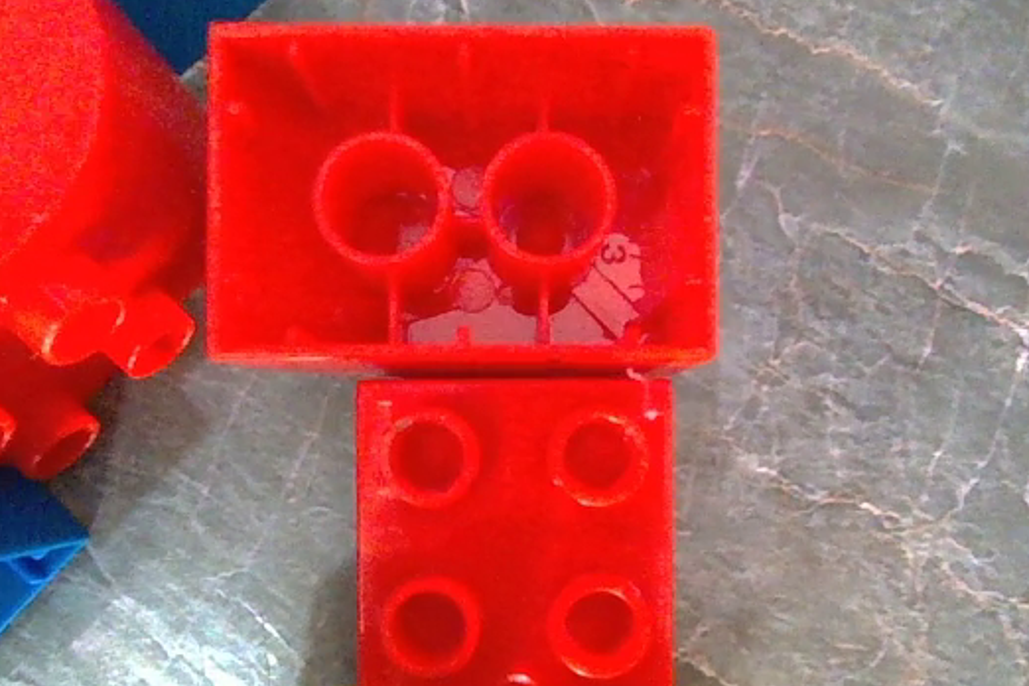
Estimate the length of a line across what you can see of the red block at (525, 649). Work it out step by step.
True size ≈ 3.0 cm
Edges: (361, 649), (671, 649)
Size in pixels = 671 - 361 = 310 px
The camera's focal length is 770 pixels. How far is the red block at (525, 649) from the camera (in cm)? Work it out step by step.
Distance from the camera = focal length * true size / size in pixels = 770 * 3.0 / 310 = 7.5 cm
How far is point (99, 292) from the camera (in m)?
0.070
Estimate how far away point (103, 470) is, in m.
0.094
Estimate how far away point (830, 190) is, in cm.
9.6
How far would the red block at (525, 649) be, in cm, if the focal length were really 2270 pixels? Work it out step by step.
Distance from the camera = focal length * true size / size in pixels = 2270 * 3.0 / 310 = 22.0 cm
